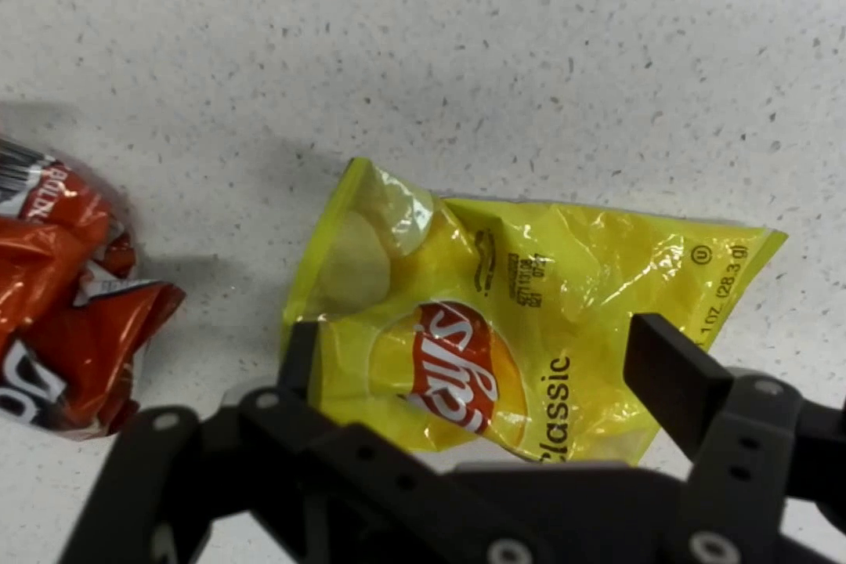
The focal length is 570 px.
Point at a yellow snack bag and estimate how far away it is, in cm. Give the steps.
Location: (475, 296)
Edge pixels: (504, 446), (547, 202)
Size in the image = sqrt((547 - 504)^2 + (446 - 202)^2) = 248 px
Actual size ≈ 8.3 cm
Depth = focal length * actual size / size in the image = 570 * 8.3 / 248 = 19.1 cm
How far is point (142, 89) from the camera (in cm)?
19.3
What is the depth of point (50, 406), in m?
0.17
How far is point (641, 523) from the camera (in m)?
0.08
